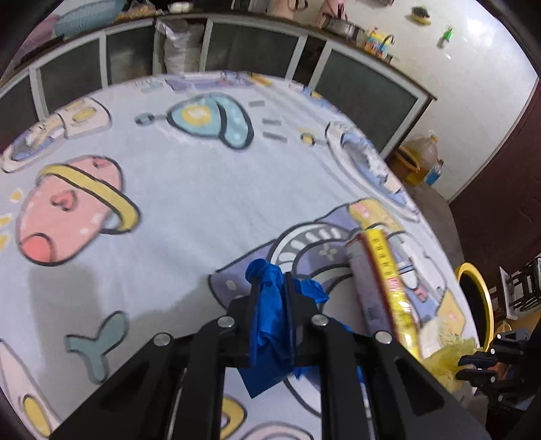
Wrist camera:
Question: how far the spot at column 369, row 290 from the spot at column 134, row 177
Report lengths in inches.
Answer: That's roughly 9.4 inches.

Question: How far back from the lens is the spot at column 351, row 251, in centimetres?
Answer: The depth is 16.7 centimetres.

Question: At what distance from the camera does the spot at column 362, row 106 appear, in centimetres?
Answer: Around 93.6 centimetres.

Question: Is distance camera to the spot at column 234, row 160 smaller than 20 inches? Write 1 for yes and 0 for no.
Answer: 1

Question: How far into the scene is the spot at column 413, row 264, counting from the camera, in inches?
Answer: Estimated at 8.6 inches.

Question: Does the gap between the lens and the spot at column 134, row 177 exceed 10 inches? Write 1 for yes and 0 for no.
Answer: 0

